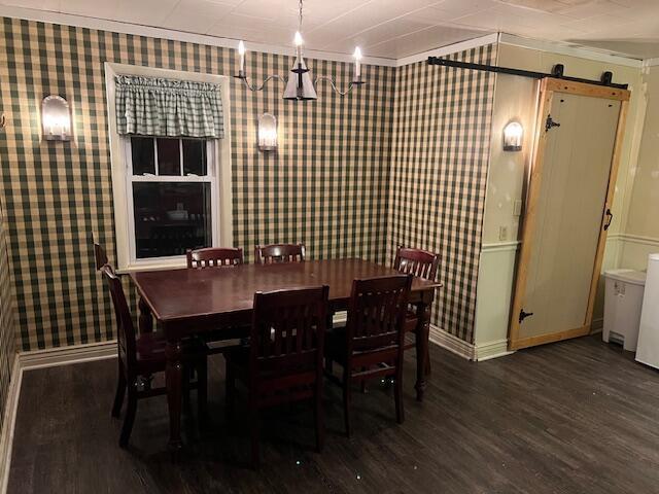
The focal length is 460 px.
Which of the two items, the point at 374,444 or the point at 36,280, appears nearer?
the point at 374,444

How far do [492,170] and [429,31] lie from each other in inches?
44.6

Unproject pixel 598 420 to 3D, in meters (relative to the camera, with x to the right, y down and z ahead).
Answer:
(1.72, 1.11, 2.96)

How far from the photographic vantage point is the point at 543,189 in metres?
3.78

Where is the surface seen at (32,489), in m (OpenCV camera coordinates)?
(-1.41, 1.15, 2.20)

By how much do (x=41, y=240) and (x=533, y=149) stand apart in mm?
3771

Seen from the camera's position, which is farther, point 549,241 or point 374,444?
point 549,241

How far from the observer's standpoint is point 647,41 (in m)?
3.51

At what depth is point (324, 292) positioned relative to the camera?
231cm

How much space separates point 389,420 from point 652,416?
1.74m

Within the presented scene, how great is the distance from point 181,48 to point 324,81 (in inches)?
49.2

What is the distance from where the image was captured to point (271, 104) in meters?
3.99

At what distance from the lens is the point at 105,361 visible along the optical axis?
3.63 meters

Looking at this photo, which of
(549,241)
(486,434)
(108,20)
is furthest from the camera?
(549,241)

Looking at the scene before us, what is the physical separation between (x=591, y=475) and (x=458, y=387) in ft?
3.39

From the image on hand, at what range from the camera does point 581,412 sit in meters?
3.05

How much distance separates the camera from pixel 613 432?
9.28ft

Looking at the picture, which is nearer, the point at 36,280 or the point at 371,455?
the point at 371,455

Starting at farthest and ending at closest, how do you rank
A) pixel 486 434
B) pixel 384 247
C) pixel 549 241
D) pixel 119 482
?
pixel 384 247 → pixel 549 241 → pixel 486 434 → pixel 119 482

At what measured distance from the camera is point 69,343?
141 inches

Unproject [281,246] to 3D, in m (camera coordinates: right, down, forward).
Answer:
(-0.38, 0.00, 3.65)

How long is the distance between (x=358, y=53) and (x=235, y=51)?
1.88 meters

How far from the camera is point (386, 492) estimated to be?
88.7 inches
